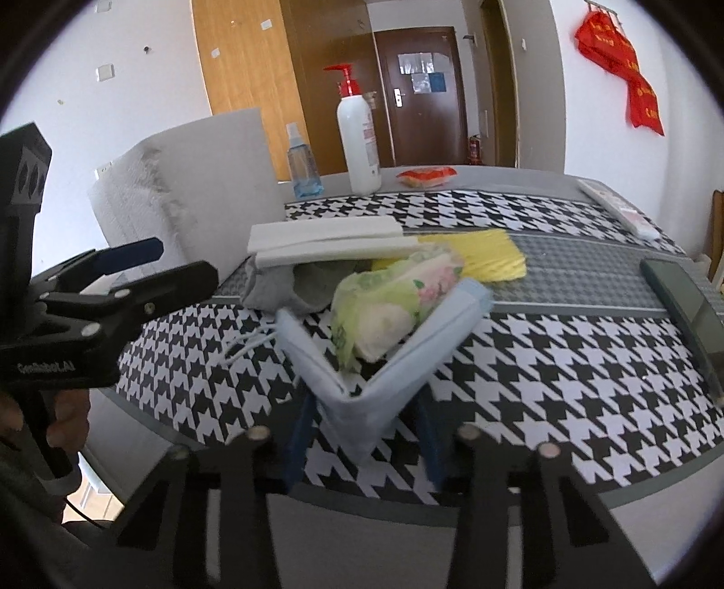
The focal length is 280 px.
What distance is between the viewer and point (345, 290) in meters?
0.144

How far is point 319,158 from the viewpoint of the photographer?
1324mm

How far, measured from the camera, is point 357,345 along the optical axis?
0.132 m

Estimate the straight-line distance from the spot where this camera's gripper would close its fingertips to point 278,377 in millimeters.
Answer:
51

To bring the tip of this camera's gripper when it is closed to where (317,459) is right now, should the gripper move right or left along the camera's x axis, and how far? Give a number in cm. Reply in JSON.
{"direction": "left", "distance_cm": 2.1}

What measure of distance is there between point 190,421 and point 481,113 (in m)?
3.534

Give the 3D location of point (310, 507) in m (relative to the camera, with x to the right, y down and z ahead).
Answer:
(-0.021, 0.081, 0.090)

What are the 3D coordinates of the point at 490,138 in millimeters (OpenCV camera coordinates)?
(1294, -1711, 2196)

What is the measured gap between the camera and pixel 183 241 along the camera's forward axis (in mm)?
189

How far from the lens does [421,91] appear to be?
2582 mm

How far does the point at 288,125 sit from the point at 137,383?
378 millimetres

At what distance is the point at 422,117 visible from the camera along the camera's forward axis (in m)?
2.812

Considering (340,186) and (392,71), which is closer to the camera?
(340,186)

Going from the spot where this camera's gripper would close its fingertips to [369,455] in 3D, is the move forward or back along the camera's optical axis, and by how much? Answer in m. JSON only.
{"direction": "back", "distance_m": 0.024}

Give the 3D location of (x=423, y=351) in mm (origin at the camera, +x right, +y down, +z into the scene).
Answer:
(22, 15, 96)

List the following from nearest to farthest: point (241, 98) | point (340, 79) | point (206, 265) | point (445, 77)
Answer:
point (206, 265)
point (241, 98)
point (340, 79)
point (445, 77)

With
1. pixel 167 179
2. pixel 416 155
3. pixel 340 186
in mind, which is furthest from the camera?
pixel 416 155

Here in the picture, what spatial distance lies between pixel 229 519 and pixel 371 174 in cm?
37.4

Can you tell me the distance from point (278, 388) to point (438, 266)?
0.108 m

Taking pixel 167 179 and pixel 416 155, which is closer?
pixel 167 179

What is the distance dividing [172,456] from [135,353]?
0.623 feet

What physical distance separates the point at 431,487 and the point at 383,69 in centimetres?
384.1

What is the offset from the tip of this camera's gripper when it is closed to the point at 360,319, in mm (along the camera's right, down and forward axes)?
(-2, -31, 5)

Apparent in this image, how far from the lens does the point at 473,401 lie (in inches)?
4.56

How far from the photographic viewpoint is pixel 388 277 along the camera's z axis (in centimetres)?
14.5

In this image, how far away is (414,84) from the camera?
8.329 ft

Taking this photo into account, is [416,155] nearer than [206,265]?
No
